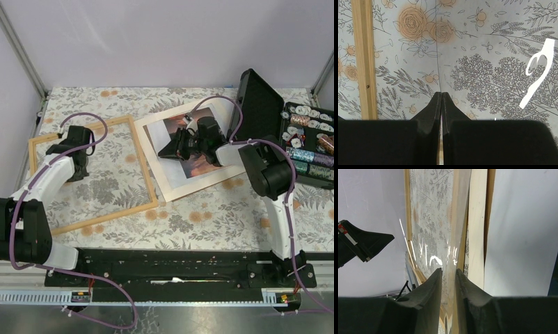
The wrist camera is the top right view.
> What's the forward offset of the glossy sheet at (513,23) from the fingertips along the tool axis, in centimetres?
Approximately 7.7 centimetres.
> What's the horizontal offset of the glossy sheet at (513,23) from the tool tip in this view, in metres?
0.077 metres right, more or less.
